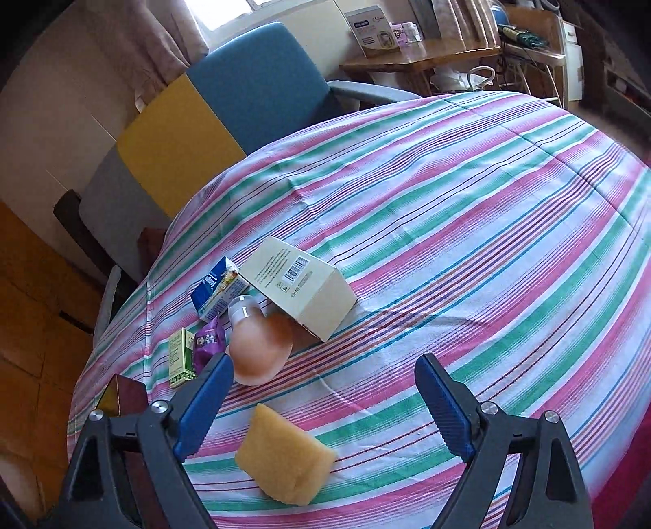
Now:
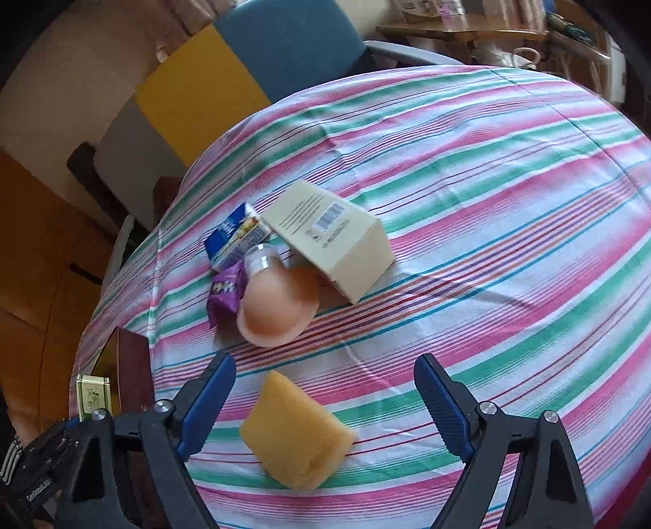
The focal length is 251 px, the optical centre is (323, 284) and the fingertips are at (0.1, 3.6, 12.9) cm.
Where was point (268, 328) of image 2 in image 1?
[253, 369]
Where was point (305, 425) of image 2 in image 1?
[293, 447]
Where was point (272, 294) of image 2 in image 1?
[254, 338]
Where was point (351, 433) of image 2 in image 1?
[333, 453]
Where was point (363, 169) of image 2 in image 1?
[327, 218]
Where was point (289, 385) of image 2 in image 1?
[275, 415]
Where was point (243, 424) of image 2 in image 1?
[238, 452]
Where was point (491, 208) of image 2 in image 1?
[442, 240]
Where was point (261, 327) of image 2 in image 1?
[247, 368]
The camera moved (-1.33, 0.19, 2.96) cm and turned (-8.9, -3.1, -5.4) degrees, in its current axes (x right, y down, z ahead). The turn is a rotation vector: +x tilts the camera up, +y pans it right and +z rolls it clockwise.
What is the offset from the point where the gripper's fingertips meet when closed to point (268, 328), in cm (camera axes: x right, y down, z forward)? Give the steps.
Match in image 1: (253, 369)
Lens distortion: small
Corrected for the turn = (253, 369) rotated by (8.9, 3.1, 5.4) degrees = (264, 321)
Disparity in y = 321 - 328 = -7 px, too small to triangulate
Depth: about 18.0 cm
Right of the camera: about -4.0 cm
Down from the camera: about 3.3 cm
Offset = (right, down, depth) - fingertips = (-4.0, 3.3, 18.0) - (0.1, 3.6, 12.9) = (-4.1, -0.3, 5.1) cm
Between the fingers? no
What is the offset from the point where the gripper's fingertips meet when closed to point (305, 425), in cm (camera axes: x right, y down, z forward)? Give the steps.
Match in image 1: (293, 447)
Lens distortion: too large to triangulate
Depth: about 12.9 cm
Right of the camera: about -1.1 cm
Down from the camera: about 8.2 cm
Offset = (right, down, depth) - fingertips = (-1.1, 8.2, 12.9) - (0.1, 3.6, 12.9) = (-1.2, 4.6, 0.0) cm
Between the fingers? no
